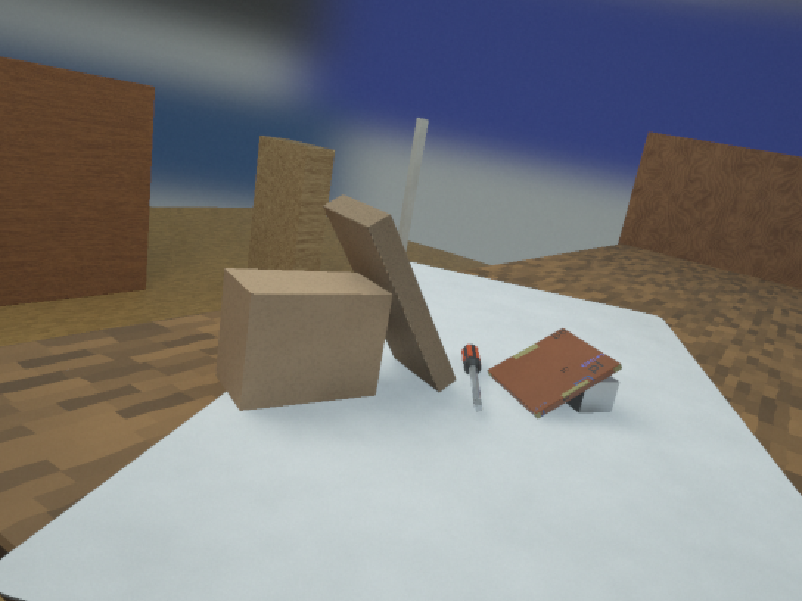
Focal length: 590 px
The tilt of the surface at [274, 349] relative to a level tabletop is 90°.
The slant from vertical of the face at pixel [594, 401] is 0°.
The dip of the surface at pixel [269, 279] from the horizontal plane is 0°.
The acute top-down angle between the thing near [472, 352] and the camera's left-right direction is 86°.
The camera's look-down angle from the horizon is 15°.
